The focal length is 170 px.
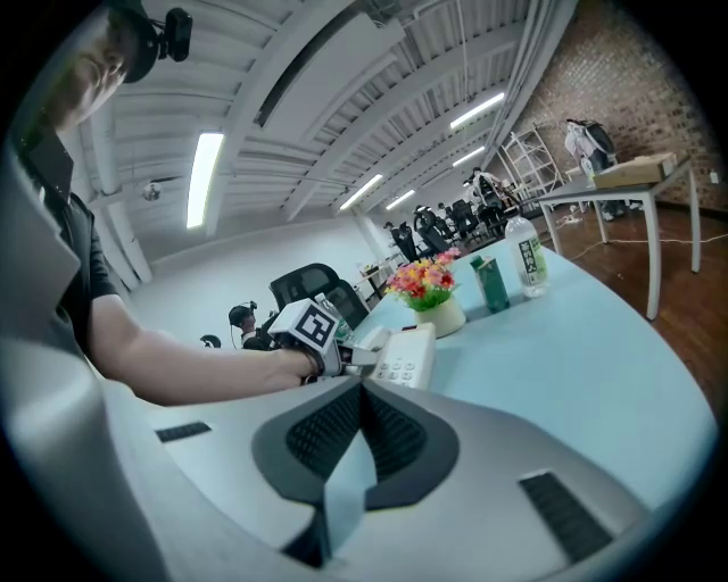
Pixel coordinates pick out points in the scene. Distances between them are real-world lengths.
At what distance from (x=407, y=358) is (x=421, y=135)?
4.481m

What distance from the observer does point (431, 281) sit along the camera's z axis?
1.001 feet

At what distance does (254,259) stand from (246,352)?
10.284ft

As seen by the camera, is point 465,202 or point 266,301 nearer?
point 266,301

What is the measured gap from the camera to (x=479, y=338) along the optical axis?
29.7 centimetres

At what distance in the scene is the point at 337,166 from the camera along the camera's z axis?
2.519 m

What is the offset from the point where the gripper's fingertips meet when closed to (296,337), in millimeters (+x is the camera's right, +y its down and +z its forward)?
(-89, 15, 123)

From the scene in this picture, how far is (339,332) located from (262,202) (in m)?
3.459

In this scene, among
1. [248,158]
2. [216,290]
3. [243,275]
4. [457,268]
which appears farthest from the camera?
[243,275]

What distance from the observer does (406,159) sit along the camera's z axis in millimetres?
3784

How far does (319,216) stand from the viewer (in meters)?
4.056

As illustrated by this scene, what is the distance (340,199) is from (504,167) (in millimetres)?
4865

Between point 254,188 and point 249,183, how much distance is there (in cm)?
15.3

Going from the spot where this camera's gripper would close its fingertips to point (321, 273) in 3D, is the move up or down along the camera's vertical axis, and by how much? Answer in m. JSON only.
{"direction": "up", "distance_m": 0.129}

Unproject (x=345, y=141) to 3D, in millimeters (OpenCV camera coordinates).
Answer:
(-295, -2326, 2201)

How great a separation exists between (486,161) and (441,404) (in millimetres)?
6140

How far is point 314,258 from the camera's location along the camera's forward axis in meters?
3.619

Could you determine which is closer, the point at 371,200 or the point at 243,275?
the point at 243,275

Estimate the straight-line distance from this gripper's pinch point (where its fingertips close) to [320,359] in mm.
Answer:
151

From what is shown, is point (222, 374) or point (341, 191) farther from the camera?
point (341, 191)

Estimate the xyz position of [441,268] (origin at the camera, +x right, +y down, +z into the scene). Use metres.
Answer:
(0.154, -0.041, 0.321)

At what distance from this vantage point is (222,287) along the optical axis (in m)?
2.230

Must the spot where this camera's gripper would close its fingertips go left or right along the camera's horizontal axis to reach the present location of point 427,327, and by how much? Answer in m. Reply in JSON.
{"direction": "right", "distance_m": 0.129}

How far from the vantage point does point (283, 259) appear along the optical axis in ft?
10.250

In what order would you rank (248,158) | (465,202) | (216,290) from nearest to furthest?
(248,158), (216,290), (465,202)

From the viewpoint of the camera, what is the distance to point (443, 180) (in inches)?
164.31

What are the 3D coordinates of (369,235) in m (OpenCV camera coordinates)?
(0.144, -1.522, 4.748)
